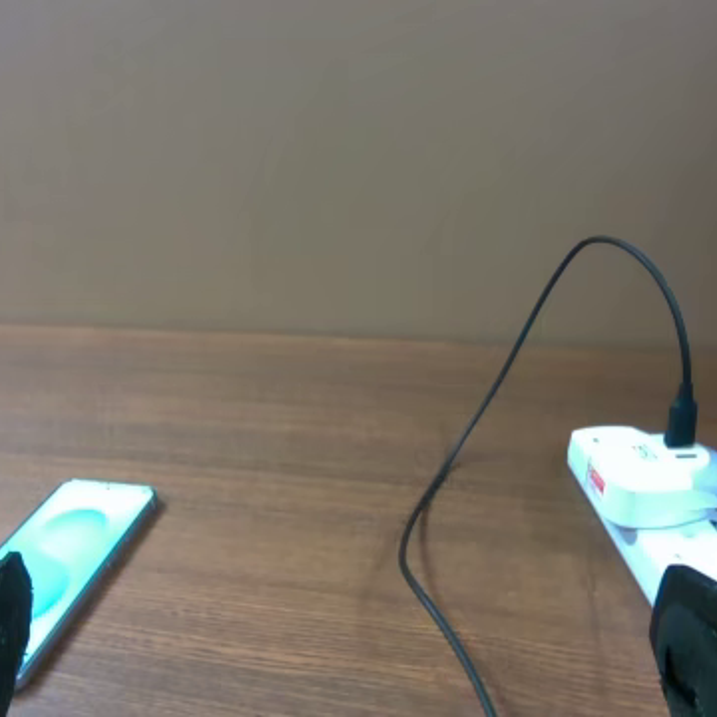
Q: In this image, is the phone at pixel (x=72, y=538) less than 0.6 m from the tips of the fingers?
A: Yep
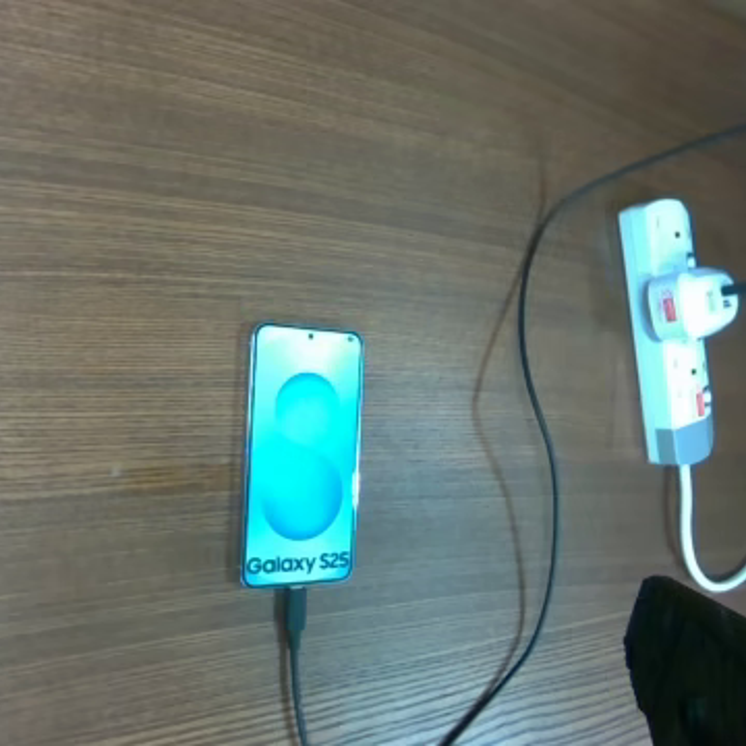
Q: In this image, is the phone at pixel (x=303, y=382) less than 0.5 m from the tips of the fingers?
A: Yep
